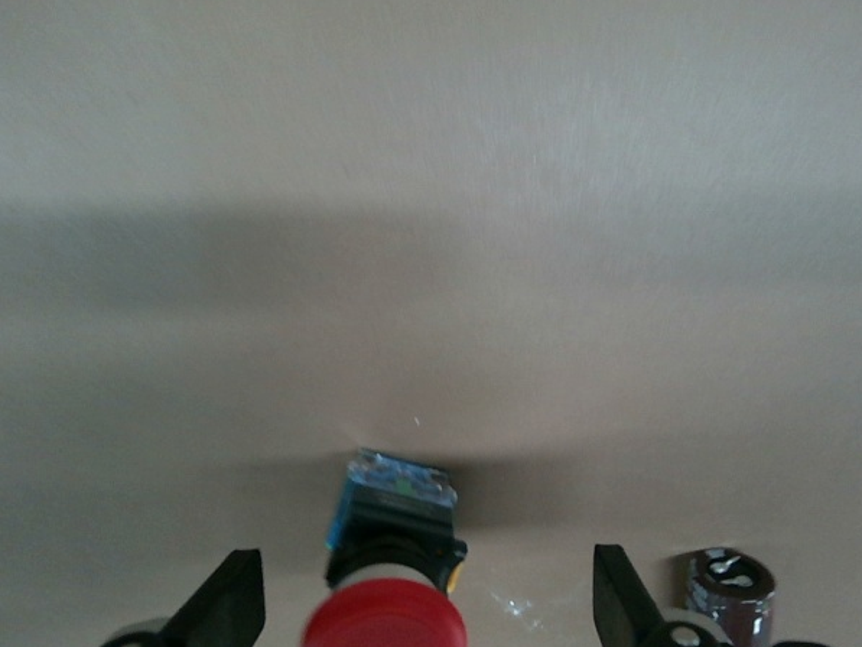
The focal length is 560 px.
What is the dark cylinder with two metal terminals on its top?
It looks like an electrolytic capacitor.
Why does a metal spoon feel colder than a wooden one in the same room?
Metal conducts heat away from your hand faster than wood does.
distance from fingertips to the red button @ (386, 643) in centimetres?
4.2 cm
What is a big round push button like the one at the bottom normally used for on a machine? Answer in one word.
Stopping
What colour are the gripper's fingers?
The gripper's fingers are black.
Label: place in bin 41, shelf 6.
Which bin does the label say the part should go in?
The label says it should go in bin 41.
